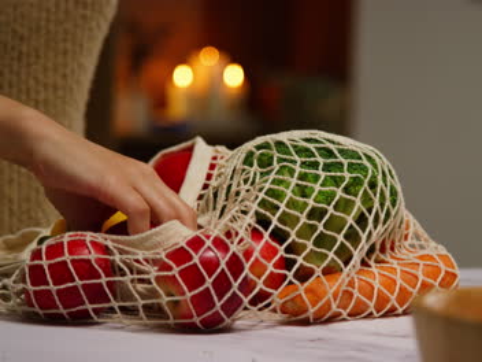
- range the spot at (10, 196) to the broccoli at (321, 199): 69.3 centimetres
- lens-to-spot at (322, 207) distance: 114.5 centimetres
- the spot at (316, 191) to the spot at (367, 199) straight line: 5.2 centimetres
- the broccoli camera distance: 114.6 centimetres
